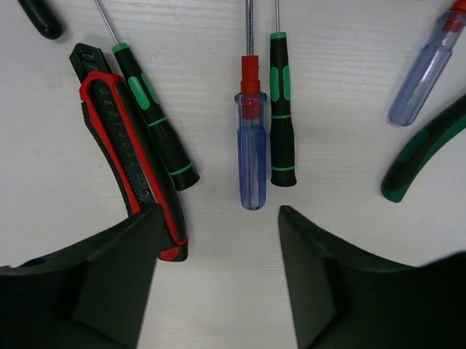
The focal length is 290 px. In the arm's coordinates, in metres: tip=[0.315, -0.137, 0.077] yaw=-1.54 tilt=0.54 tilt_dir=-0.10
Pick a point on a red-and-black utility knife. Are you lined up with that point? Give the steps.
Red-and-black utility knife: pixel (113, 120)
Where the gripper would land: (216, 173)
Offset right in the picture: about -0.064 m
Offset up in the picture: about 0.041 m
Picture right, in the arm's axes = (cos(yaw), sin(yaw)) = (cos(-1.54), sin(-1.54)) = (0.031, -1.000)
Picture up, in the arm's axes = (-sin(yaw), cos(yaw)) = (1.000, 0.031)
Move = offset right * picture right + offset up * picture up = -0.064 * (0.031, -1.000) + 0.041 * (1.000, 0.031) = (0.039, 0.065) m
Goal = tip + move = (0.315, -0.137) + (0.039, 0.065) = (0.354, -0.072) m
Distance to move = sqrt(0.039^2 + 0.065^2) = 0.076 m
Lined up (within 0.02 m)? 0.076 >= 0.02, so no
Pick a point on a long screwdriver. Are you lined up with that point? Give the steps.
Long screwdriver: pixel (250, 99)
Where the gripper would land: (216, 173)
Offset right in the picture: about 0.022 m
Offset up in the picture: about 0.052 m
Picture right, in the arm's axes = (cos(yaw), sin(yaw)) = (cos(-1.54), sin(-1.54)) = (0.031, -1.000)
Picture up, in the arm's axes = (-sin(yaw), cos(yaw)) = (1.000, 0.031)
Move = offset right * picture right + offset up * picture up = 0.022 * (0.031, -1.000) + 0.052 * (1.000, 0.031) = (0.053, -0.020) m
Goal = tip + move = (0.315, -0.137) + (0.053, -0.020) = (0.368, -0.157) m
Distance to move = sqrt(0.053^2 + (-0.020)^2) = 0.057 m
Lined up (within 0.02 m)? 0.057 >= 0.02, so no
